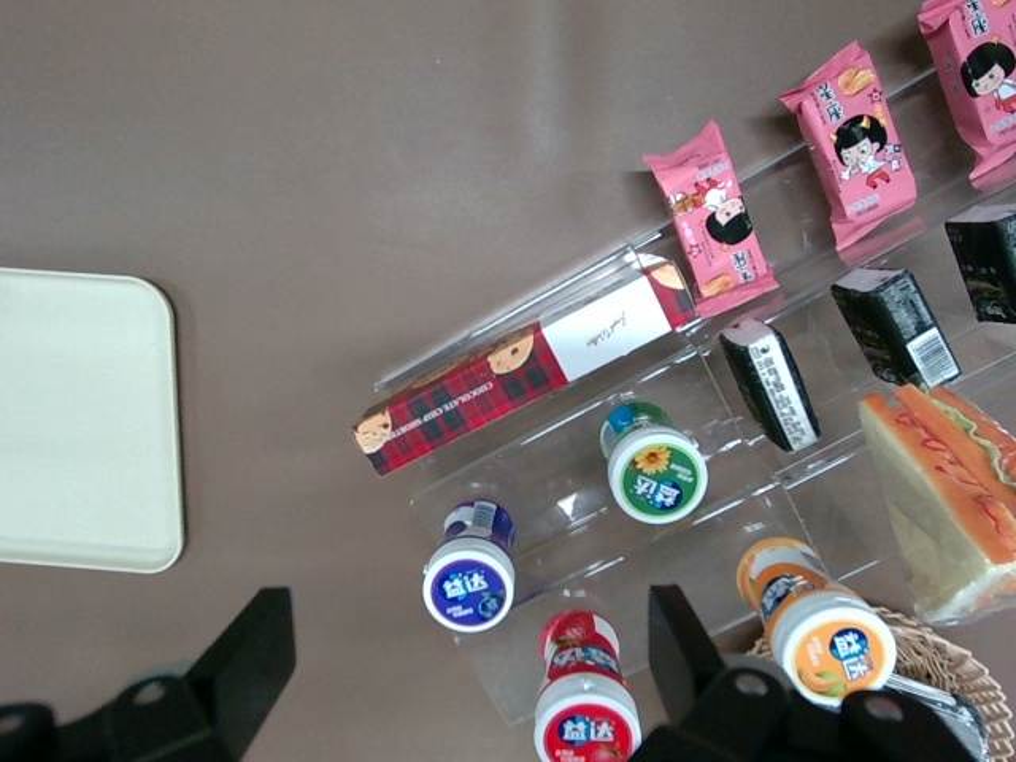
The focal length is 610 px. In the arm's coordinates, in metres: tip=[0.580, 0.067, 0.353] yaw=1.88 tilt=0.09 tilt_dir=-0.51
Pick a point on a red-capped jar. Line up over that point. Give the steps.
Red-capped jar: pixel (581, 699)
Going straight down, the gripper lands at: (525, 392)
Error right in the picture ≈ 0.032 m
Error up in the picture ≈ -0.133 m
Picture right, in the arm's axes = (cos(yaw), sin(yaw)) = (cos(1.88), sin(1.88)) = (-0.304, 0.953)
Picture up, in the arm's axes = (-sin(yaw), cos(yaw)) = (-0.953, -0.304)
Move = error right × picture right + error up × picture up = 0.032 × (-0.304, 0.953) + (-0.133) × (-0.953, -0.304) = (0.117, 0.071) m
Goal = tip + move = (0.580, 0.067) + (0.117, 0.071) = (0.697, 0.138) m
Distance to move = √(0.117² + 0.071²) = 0.137 m
Lined up before moving (within 0.02 m)? 0.137 ≥ 0.02, so no
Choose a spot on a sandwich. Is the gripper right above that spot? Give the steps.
Sandwich: pixel (945, 494)
Going straight down, the gripper lands at: (525, 392)
Error right in the picture ≈ 0.206 m
Error up in the picture ≈ -0.030 m
Picture right, in the arm's axes = (cos(yaw), sin(yaw)) = (cos(1.88), sin(1.88)) = (-0.304, 0.953)
Picture up, in the arm's axes = (-sin(yaw), cos(yaw)) = (-0.953, -0.304)
Move = error right × picture right + error up × picture up = 0.206 × (-0.304, 0.953) + (-0.030) × (-0.953, -0.304) = (-0.034, 0.205) m
Goal = tip + move = (0.580, 0.067) + (-0.034, 0.205) = (0.546, 0.272) m
Distance to move = √((-0.034)² + 0.205²) = 0.208 m
Lined up (within 0.02 m)? 0.208 ≥ 0.02, so no
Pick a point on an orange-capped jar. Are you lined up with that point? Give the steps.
Orange-capped jar: pixel (826, 627)
Going straight down, the gripper lands at: (525, 392)
Error right in the picture ≈ 0.149 m
Error up in the picture ≈ -0.093 m
Picture right, in the arm's axes = (cos(yaw), sin(yaw)) = (cos(1.88), sin(1.88)) = (-0.304, 0.953)
Picture up, in the arm's axes = (-sin(yaw), cos(yaw)) = (-0.953, -0.304)
Move = error right × picture right + error up × picture up = 0.149 × (-0.304, 0.953) + (-0.093) × (-0.953, -0.304) = (0.043, 0.170) m
Goal = tip + move = (0.580, 0.067) + (0.043, 0.170) = (0.623, 0.237) m
Distance to move = √(0.043² + 0.170²) = 0.175 m
Lined up (within 0.02 m)? 0.175 ≥ 0.02, so no
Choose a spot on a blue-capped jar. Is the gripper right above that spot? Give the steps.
Blue-capped jar: pixel (473, 575)
Going straight down, the gripper lands at: (525, 392)
Error right in the picture ≈ -0.029 m
Error up in the picture ≈ -0.098 m
Picture right, in the arm's axes = (cos(yaw), sin(yaw)) = (cos(1.88), sin(1.88)) = (-0.304, 0.953)
Picture up, in the arm's axes = (-sin(yaw), cos(yaw)) = (-0.953, -0.304)
Move = error right × picture right + error up × picture up = -0.029 × (-0.304, 0.953) + (-0.098) × (-0.953, -0.304) = (0.102, 0.002) m
Goal = tip + move = (0.580, 0.067) + (0.102, 0.002) = (0.682, 0.069) m
Distance to move = √(0.102² + 0.002²) = 0.102 m
Lined up (within 0.02 m)? 0.102 ≥ 0.02, so no
